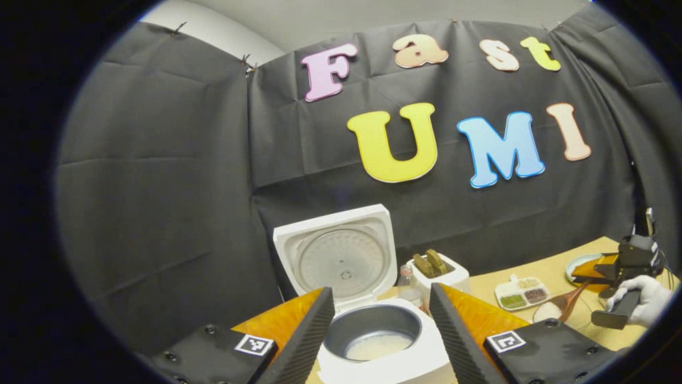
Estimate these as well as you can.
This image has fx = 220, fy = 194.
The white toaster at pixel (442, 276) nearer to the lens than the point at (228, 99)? yes
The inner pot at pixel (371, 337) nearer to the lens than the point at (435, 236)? yes
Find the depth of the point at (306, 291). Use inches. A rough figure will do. 18 in
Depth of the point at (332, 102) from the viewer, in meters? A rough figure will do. 0.91 m
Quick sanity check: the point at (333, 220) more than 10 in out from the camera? yes
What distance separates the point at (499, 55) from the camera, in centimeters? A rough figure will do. 63 cm
